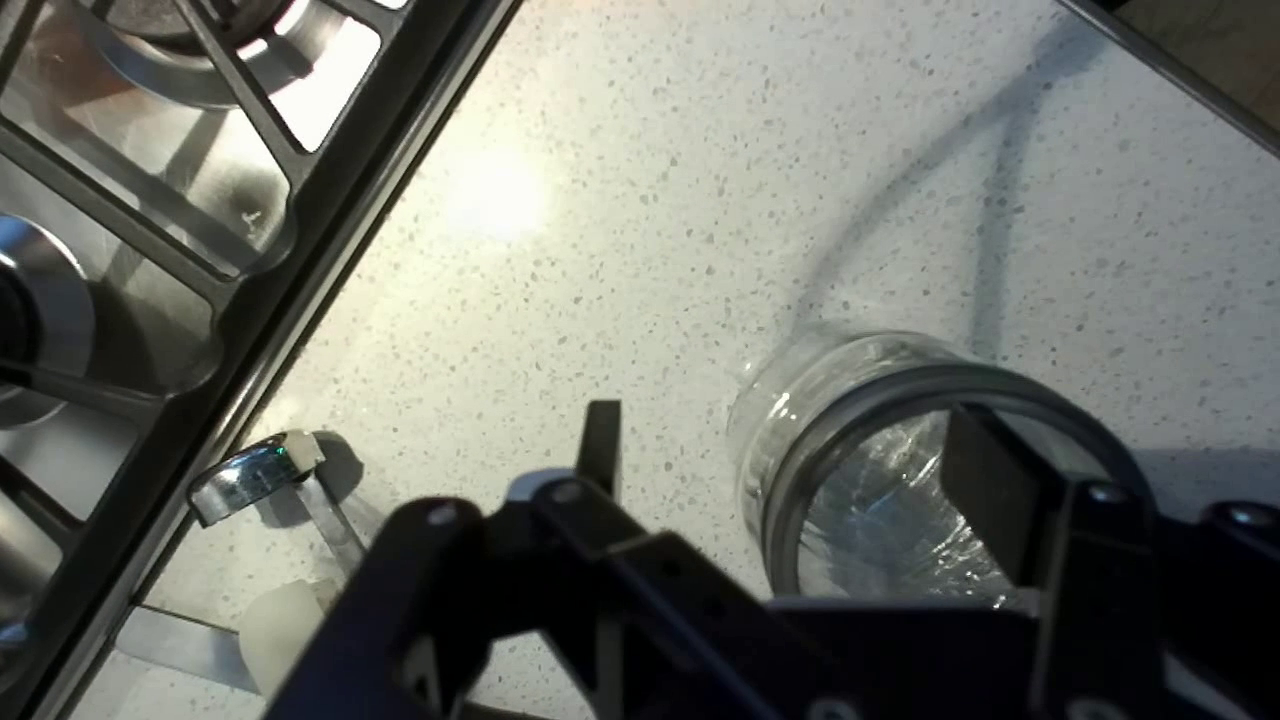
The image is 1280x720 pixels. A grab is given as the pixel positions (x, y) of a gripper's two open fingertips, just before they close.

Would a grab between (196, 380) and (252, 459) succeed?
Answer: No

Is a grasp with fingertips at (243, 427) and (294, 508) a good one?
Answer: Yes

